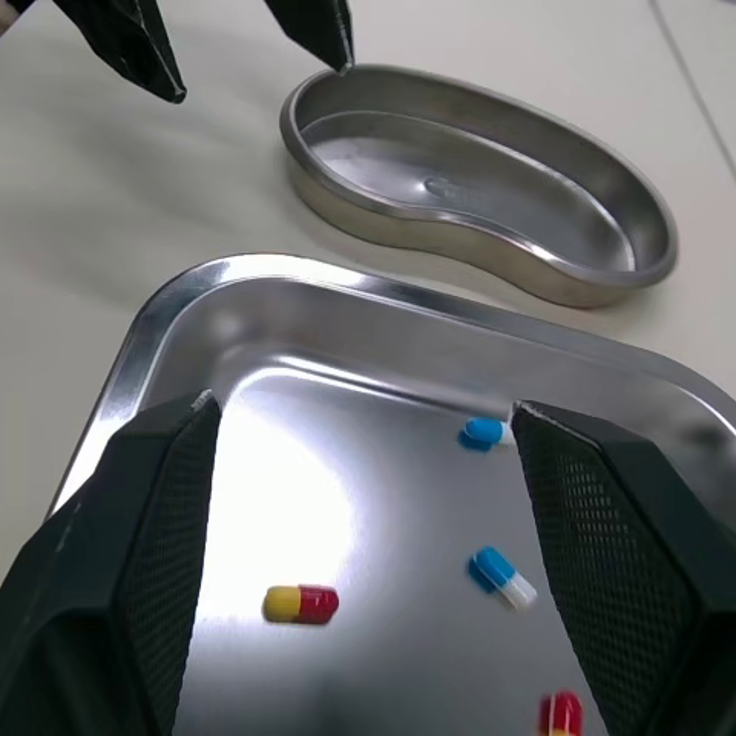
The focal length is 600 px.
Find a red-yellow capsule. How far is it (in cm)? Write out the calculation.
Pixel: (299, 603)
Edges: (262, 604), (338, 604)
Size in the image = 338 - 262 = 76 px
Actual size ~ 1.9 cm
Distance from the camera = focal length * actual size / size in the image = 600 * 1.9 / 76 = 15.0 cm
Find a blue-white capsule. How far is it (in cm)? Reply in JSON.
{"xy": [500, 571], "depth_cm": 17.4}
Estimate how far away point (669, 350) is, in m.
0.256
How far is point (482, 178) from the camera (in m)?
0.295
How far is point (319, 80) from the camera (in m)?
0.270
